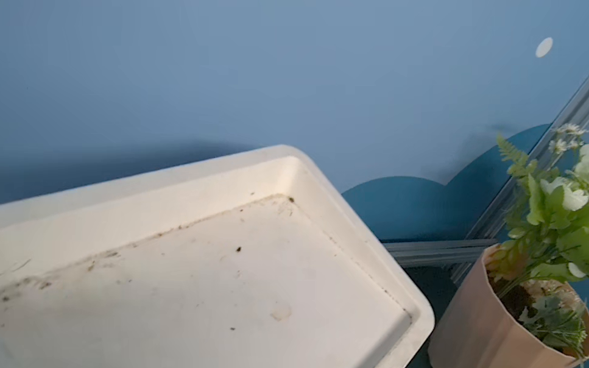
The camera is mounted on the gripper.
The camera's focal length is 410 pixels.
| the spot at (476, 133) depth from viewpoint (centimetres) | 62.3 |
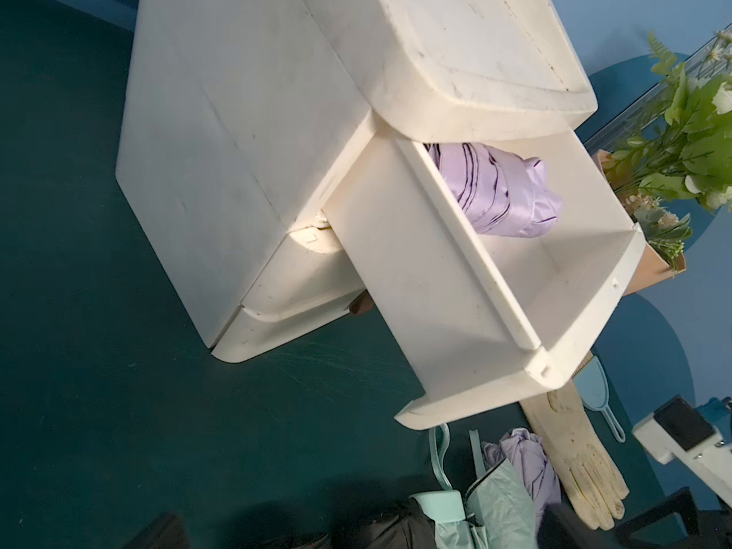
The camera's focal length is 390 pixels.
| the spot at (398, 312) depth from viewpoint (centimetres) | 19.4 |
